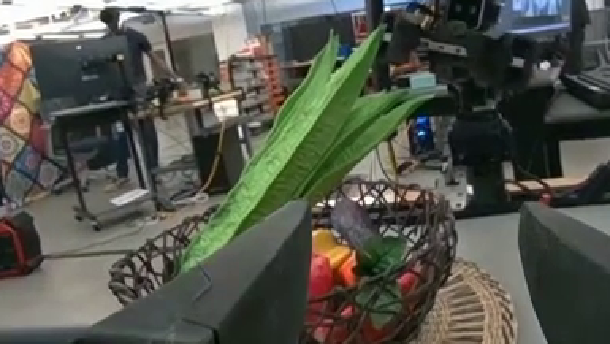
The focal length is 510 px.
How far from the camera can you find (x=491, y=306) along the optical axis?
1.353ft

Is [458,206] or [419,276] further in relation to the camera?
[458,206]

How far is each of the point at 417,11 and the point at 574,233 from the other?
0.53m

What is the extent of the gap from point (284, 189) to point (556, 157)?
475 millimetres

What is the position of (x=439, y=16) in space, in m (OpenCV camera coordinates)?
(0.153, -0.176, 0.557)

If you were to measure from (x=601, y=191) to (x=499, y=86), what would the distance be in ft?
0.60

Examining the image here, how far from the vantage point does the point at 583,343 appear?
0.08m

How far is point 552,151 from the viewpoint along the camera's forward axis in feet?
2.24

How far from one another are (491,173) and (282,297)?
0.64m

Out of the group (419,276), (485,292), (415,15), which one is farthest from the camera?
(415,15)

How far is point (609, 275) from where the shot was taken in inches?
2.73

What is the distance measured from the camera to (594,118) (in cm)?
64.6

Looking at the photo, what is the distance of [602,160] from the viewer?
621 mm

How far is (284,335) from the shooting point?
8.9 cm

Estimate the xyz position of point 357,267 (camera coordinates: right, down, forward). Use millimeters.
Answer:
(40, 70, 384)

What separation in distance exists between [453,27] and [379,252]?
0.31 metres

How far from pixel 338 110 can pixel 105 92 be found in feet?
13.35

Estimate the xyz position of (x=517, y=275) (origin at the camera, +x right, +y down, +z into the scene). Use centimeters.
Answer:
(19.1, 9.3, 44.9)

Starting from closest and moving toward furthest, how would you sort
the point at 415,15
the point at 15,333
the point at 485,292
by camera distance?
the point at 15,333 → the point at 485,292 → the point at 415,15

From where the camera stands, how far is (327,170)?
1.175ft

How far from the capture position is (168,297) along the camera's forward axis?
69mm

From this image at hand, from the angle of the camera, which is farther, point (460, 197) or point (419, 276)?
point (460, 197)

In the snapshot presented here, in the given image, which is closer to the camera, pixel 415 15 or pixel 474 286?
pixel 474 286
